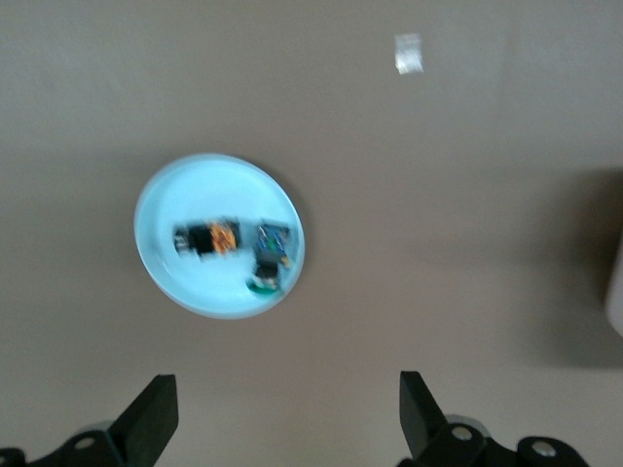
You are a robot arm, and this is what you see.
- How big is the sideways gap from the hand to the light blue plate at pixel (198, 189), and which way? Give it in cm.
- left 11.7 cm
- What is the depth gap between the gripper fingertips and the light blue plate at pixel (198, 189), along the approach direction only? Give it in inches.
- 10.1 in
